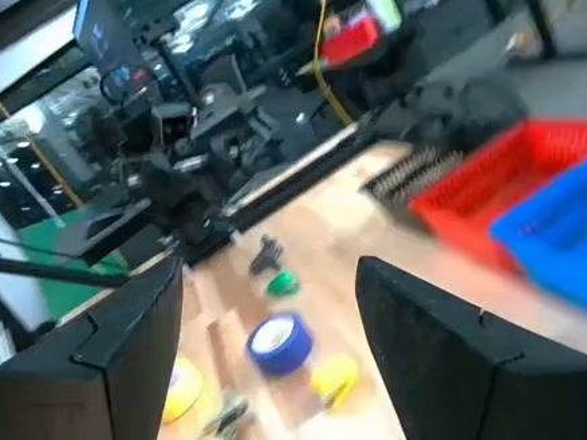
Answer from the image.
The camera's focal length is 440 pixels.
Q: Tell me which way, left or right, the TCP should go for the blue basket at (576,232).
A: The blue basket at (576,232) lies to the gripper's right.
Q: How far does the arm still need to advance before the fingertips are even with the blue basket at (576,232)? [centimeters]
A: Ignoring sideways offset, the blue basket at (576,232) is ahead of the fingertips along the tool axis by 21 cm.
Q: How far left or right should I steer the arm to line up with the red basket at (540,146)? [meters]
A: The off-center distance of the red basket at (540,146) from the gripper centerline is 0.29 m to the right.
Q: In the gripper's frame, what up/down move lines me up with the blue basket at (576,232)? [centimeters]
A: The up/down offset of the blue basket at (576,232) from the tool axis, in the gripper's own frame, is 9 cm down.
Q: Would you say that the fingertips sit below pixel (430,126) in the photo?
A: Yes.
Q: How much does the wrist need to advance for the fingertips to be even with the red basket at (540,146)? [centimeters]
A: The approach depth from the fingertips to the red basket at (540,146) is about 32 cm.
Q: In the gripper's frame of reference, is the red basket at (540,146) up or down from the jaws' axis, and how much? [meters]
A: The gripper's vertical error to the red basket at (540,146), expressed in its own frame, is 0.05 m down.
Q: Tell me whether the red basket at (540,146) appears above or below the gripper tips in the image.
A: The red basket at (540,146) appears above the gripper tips in the image.
